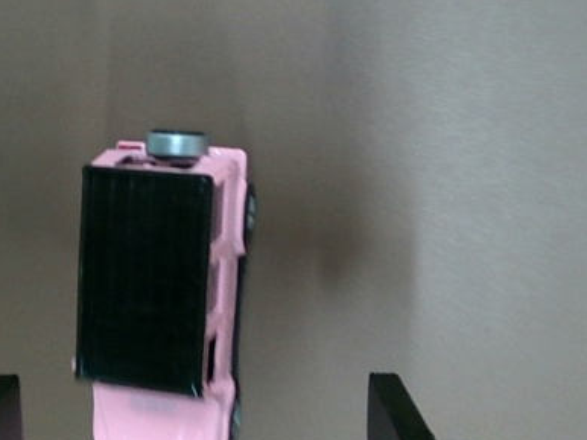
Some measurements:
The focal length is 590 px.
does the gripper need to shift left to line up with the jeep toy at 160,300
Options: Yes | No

Yes

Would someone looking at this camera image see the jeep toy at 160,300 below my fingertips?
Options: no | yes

no

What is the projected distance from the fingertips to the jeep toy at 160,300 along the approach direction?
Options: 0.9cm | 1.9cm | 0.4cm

1.9cm

